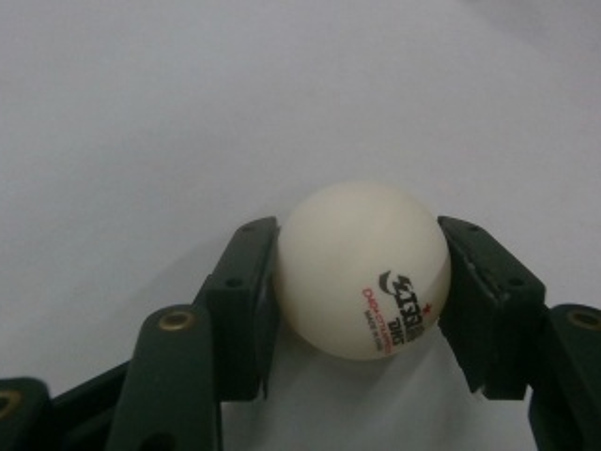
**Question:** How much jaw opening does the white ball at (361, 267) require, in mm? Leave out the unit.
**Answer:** 34

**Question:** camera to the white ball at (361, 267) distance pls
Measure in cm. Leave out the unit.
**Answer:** 7.3

